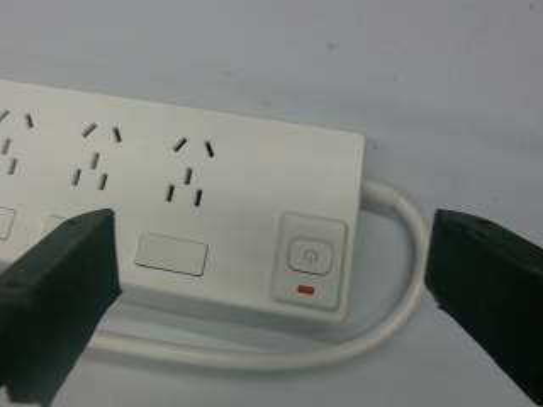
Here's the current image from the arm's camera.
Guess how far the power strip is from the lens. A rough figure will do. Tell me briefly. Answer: Looks like 16 cm.
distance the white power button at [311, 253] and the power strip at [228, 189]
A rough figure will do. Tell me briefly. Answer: Roughly 4 cm.
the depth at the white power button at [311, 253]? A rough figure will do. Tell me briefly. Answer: Around 15 cm.
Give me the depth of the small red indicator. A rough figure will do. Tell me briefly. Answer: About 15 cm from the camera.
